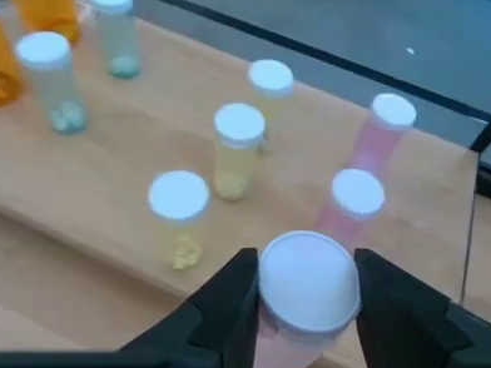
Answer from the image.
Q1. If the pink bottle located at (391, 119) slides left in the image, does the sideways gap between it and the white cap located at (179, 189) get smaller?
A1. yes

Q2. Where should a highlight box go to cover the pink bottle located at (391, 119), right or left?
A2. right

